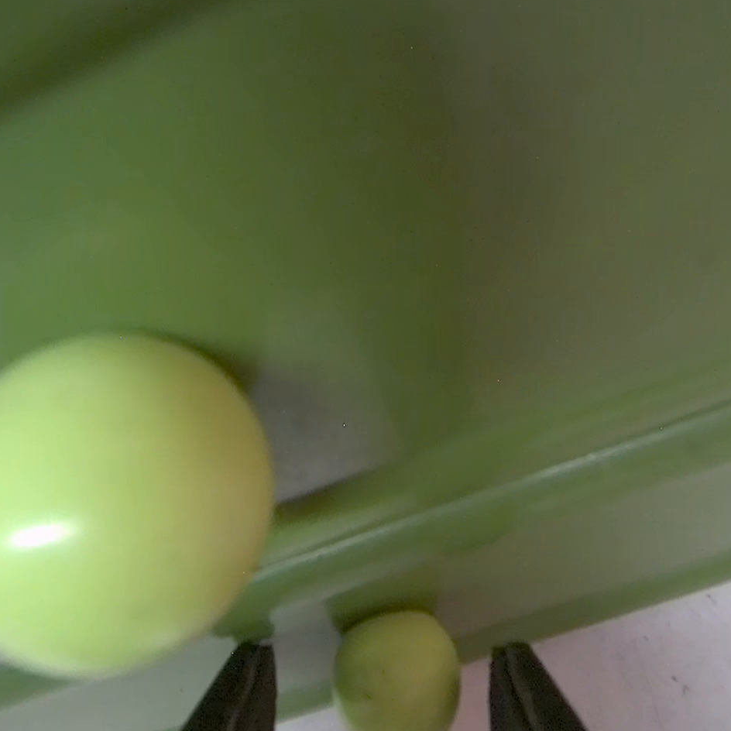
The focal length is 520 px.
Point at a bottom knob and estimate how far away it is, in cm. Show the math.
Location: (396, 689)
Edge pixels: (333, 684), (460, 684)
Apparent span = 460 − 333 = 127 px
Actual span ≈ 2.3 cm
Distance = focal length × actual span ÷ apparent span = 520 × 2.3 ÷ 127 = 9.4 cm
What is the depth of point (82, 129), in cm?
3.6
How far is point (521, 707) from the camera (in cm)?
7.7
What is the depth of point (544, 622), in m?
0.114
